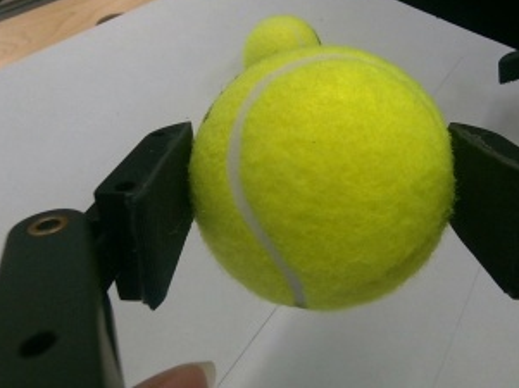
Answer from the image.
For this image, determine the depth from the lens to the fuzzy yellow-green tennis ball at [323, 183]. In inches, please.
3.2 in.
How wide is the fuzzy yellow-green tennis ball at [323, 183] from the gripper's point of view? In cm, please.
6.6 cm.
